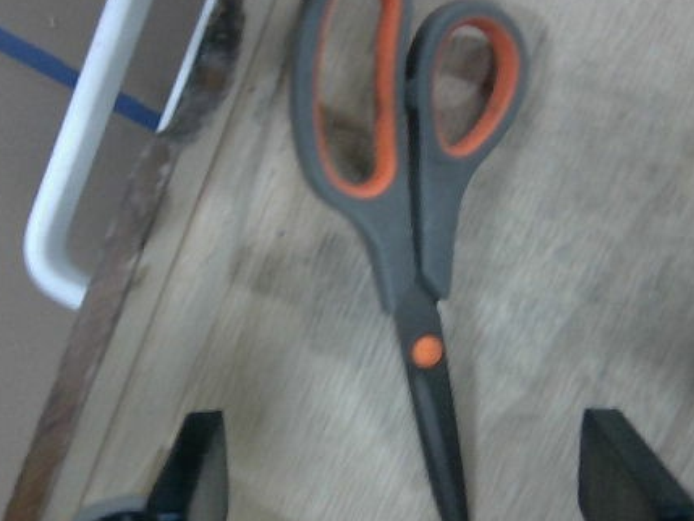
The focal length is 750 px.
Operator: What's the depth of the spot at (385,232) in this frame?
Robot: 22.6 cm, roughly.
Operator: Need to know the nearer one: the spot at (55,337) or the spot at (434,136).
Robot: the spot at (434,136)
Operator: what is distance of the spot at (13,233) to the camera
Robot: The camera is 35.9 cm from the spot at (13,233).
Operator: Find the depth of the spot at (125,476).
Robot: Looks like 23.4 cm.
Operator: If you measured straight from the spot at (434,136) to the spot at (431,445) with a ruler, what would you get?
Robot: Around 9.9 cm, point to point.
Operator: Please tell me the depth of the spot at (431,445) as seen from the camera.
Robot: Approximately 24.3 cm.
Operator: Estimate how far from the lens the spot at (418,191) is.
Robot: Roughly 22.6 cm.
